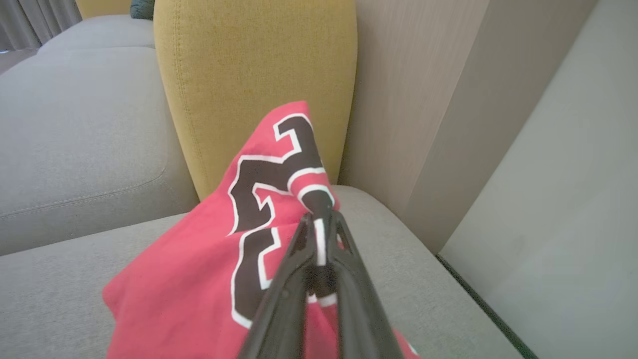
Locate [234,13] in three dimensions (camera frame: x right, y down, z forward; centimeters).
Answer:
(-10.4, -22.7, 29.4)

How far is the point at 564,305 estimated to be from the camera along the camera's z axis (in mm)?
390

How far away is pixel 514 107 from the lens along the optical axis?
362mm

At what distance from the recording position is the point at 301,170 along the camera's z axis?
0.344ft

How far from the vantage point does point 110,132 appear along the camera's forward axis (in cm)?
50.4

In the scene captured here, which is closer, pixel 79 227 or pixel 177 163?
pixel 79 227

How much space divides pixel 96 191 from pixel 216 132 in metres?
0.24

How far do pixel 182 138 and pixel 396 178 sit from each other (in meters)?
0.36

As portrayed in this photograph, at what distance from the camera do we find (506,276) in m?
0.48

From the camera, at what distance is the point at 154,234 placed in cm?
30.8

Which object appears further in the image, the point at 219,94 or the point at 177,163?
the point at 177,163

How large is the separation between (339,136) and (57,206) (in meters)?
0.49

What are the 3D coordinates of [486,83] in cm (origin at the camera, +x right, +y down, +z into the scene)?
(21.1, -14.7, 30.4)

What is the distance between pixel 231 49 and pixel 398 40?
0.756ft

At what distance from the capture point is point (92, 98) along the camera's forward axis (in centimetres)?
60.2

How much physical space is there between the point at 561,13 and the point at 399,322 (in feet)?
1.35

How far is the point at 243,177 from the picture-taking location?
0.13 metres

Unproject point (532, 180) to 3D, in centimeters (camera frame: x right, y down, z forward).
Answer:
(36.6, -3.2, 41.2)

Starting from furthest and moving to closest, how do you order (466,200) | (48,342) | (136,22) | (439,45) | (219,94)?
(136,22) > (466,200) > (219,94) > (439,45) > (48,342)

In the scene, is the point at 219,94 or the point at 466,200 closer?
the point at 219,94

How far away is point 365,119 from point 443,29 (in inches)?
7.52

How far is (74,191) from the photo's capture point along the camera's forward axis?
1.307 ft

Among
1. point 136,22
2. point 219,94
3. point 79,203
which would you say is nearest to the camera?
point 219,94
